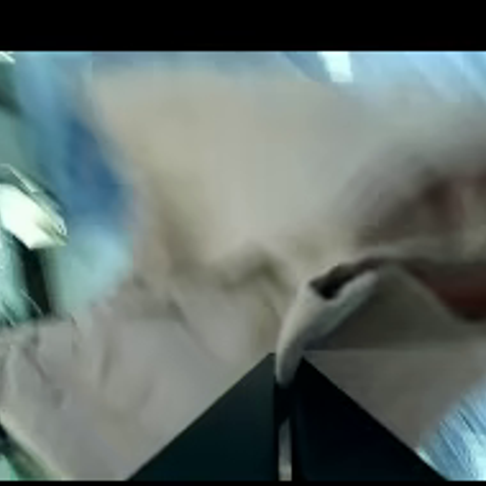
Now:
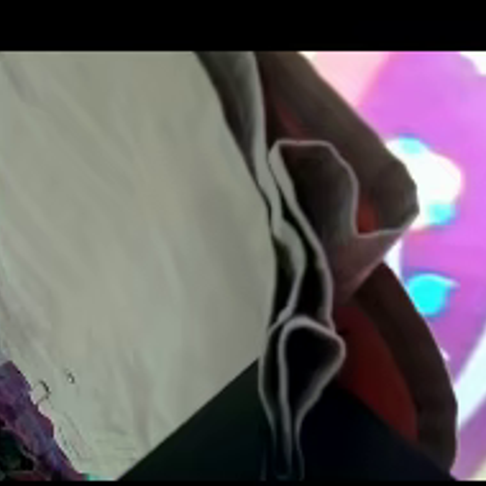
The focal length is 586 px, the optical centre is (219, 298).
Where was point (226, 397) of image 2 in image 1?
on the gripper
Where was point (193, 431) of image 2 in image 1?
on the gripper
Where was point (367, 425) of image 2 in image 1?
on the gripper
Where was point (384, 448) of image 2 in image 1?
on the gripper
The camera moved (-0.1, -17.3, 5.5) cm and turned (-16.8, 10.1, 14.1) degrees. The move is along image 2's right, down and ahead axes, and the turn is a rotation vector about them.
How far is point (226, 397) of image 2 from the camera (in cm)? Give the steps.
In image 1: it moves with the camera, so can't triangulate
Depth ≈ 13.3 cm
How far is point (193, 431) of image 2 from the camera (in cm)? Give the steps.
In image 1: it moves with the camera, so can't triangulate
Depth ≈ 11.7 cm
